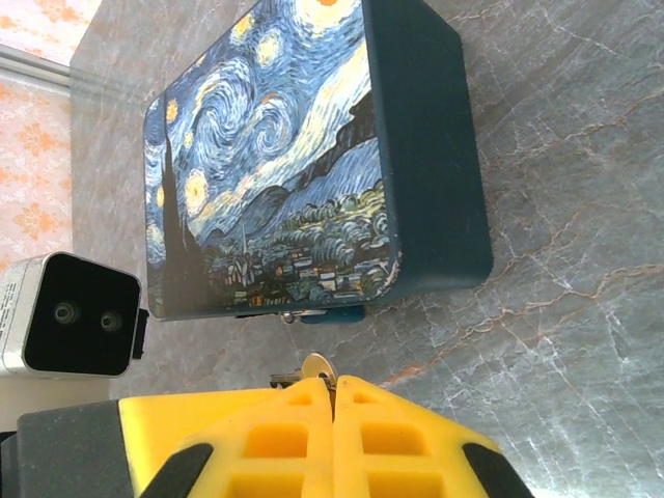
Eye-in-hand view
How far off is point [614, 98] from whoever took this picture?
approximately 14 centimeters
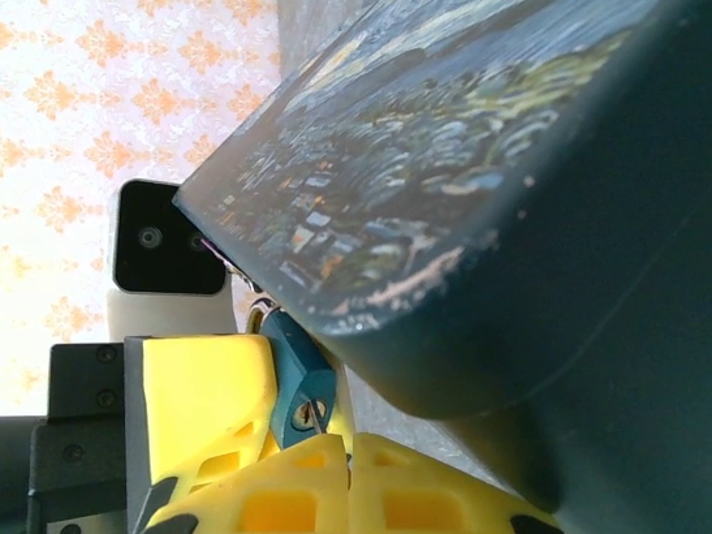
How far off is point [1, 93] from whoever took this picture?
approximately 61 centimeters
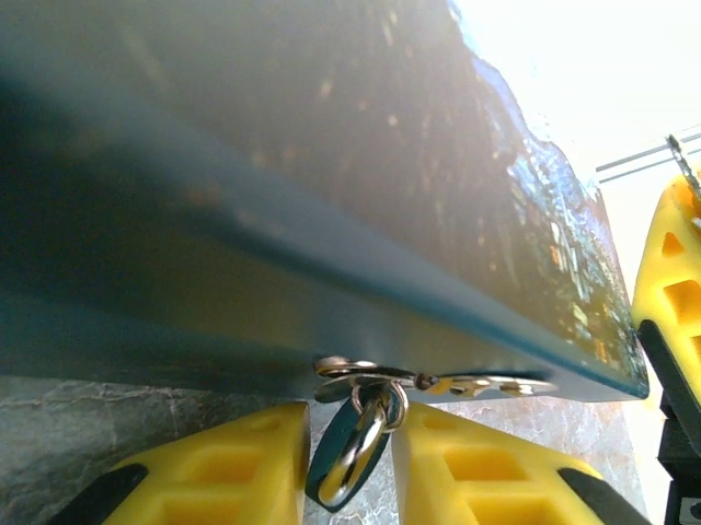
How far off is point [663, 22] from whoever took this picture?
approximately 47 centimeters
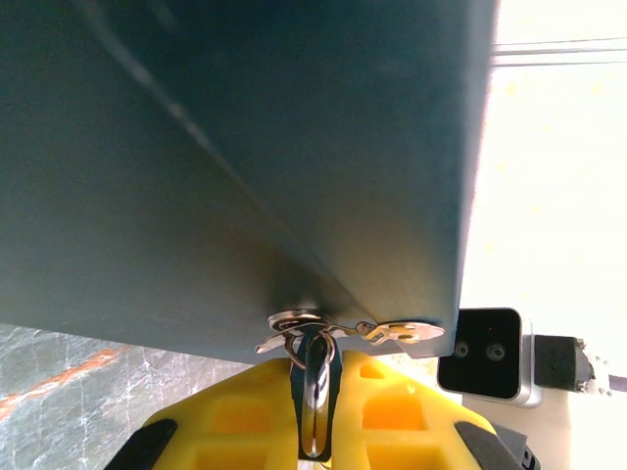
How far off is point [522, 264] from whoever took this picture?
approximately 62 centimeters
